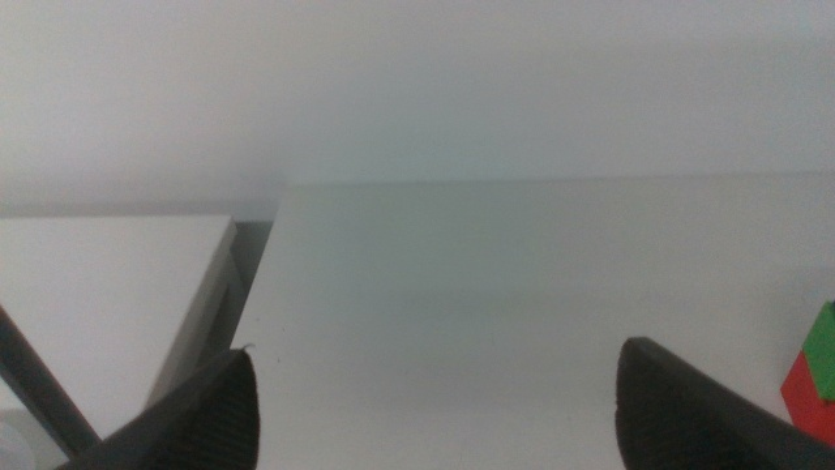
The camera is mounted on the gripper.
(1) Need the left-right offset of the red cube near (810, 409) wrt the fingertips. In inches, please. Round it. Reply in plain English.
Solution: For the fingers to line up with the red cube near (810, 409), the hand should shift 11 in to the right.
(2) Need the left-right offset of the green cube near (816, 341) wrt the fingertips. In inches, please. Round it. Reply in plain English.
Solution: For the fingers to line up with the green cube near (816, 341), the hand should shift 11 in to the right.
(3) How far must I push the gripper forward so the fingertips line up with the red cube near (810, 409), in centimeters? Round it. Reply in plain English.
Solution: Along the tool axis, the red cube near (810, 409) sits beyond the tool tip by 25 cm.
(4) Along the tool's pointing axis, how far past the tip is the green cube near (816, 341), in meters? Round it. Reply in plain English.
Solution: The green cube near (816, 341) lies ahead of the gripper tips, along the gripper axis, by 0.26 m.
